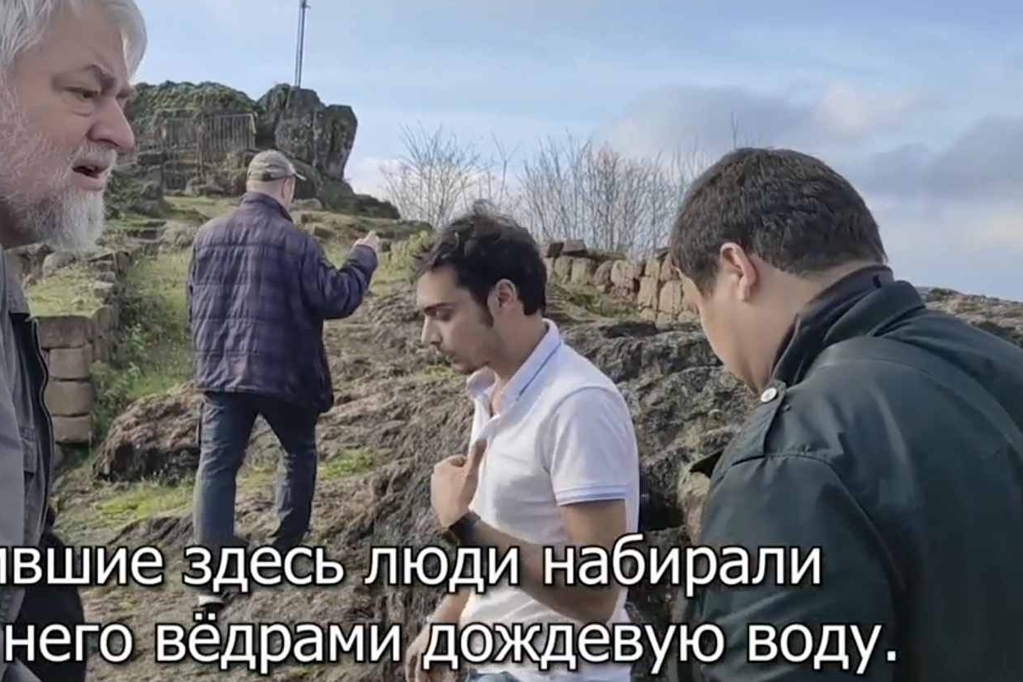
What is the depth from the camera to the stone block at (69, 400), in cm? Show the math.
Edges: (45, 398), (94, 398)
Real size across the view ~ 36.5 cm
Size in pixels = 94 - 45 = 49 px
Focal length ~ 1230 px
Distance from the camera = focal length * real size / size in pixels = 1230 * 36.5 / 49 = 916.2 cm
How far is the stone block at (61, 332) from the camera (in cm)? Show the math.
Edges: (38, 333), (92, 330)
Real size across the view ~ 40.8 cm
Size in pixels = sqrt((92 - 38)**2 + (333 - 330)**2) = 54 px
Distance from the camera = focal length * real size / size in pixels = 1230 * 40.8 / 54 = 929.3 cm
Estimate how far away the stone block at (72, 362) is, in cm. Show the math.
Edges: (48, 361), (92, 361)
Real size across the view ~ 33.3 cm
Size in pixels = 92 - 48 = 44 px
Distance from the camera = focal length * real size / size in pixels = 1230 * 33.3 / 44 = 930.9 cm
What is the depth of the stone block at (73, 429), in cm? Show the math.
Edges: (53, 429), (93, 429)
Real size across the view ~ 29.4 cm
Size in pixels = 93 - 53 = 40 px
Distance from the camera = focal length * real size / size in pixels = 1230 * 29.4 / 40 = 904.0 cm
